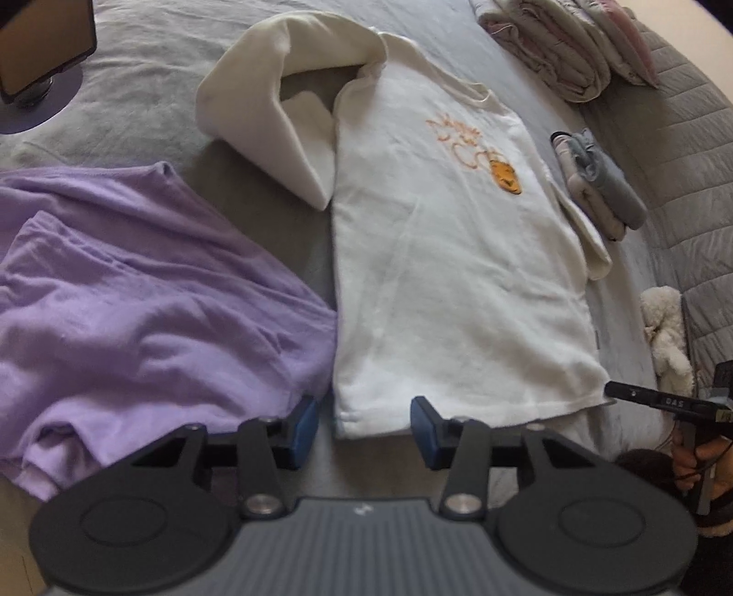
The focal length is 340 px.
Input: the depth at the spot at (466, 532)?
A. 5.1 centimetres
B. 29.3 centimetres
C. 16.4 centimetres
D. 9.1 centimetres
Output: A
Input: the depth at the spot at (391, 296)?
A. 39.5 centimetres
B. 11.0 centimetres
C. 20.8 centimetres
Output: C
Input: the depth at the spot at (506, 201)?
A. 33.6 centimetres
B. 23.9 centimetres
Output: A
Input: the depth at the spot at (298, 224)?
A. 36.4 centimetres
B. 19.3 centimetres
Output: B
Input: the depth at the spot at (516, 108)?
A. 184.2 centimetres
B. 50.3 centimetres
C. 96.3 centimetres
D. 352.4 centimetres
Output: B
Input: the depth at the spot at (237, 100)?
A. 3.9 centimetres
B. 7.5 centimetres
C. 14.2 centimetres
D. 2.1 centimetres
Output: C
